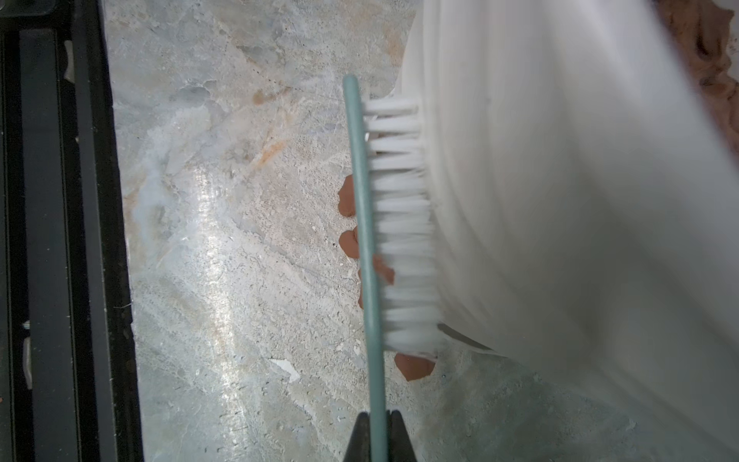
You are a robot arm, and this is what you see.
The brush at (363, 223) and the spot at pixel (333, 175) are 0.133 meters apart.
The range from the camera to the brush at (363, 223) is 0.059 meters.
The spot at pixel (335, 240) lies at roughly 0.184 meters from the camera.
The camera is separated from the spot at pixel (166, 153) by 0.168 meters.
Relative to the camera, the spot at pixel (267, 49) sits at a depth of 0.180 meters.
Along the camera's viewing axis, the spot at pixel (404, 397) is 0.191 meters out.
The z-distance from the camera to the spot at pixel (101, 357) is 0.156 meters.
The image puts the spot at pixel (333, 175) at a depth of 0.185 meters.
